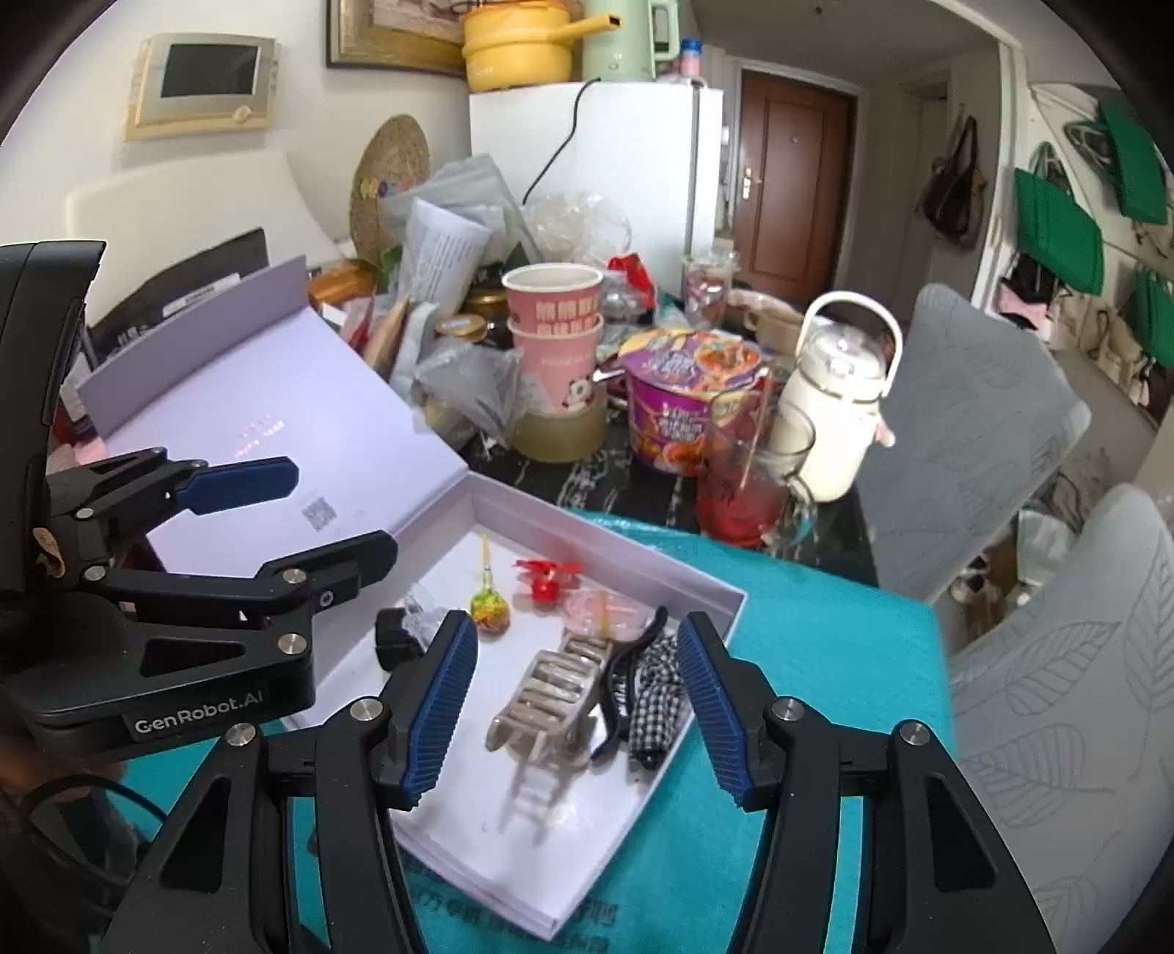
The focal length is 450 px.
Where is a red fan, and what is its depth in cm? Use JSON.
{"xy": [548, 577], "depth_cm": 30.9}
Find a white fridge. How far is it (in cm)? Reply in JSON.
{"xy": [633, 153], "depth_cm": 66.3}
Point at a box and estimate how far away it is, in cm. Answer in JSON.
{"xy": [523, 839], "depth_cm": 19.7}
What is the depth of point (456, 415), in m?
0.41
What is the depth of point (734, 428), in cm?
34.9
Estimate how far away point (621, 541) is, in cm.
28.9
